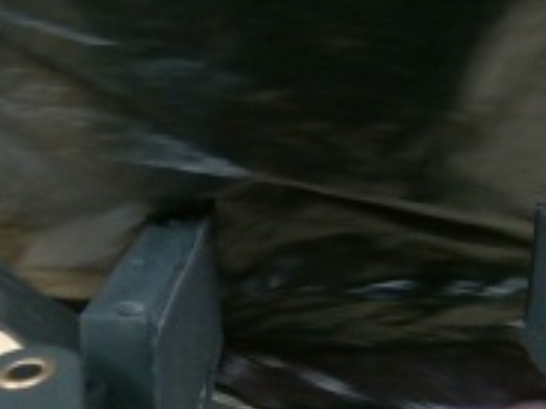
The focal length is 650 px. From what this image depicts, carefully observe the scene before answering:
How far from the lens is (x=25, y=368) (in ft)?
0.237

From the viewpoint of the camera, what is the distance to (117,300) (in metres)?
0.076

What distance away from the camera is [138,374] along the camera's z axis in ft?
0.237

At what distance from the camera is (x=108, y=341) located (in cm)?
7.2

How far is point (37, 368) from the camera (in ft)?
0.234

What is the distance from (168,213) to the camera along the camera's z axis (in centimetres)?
9.6
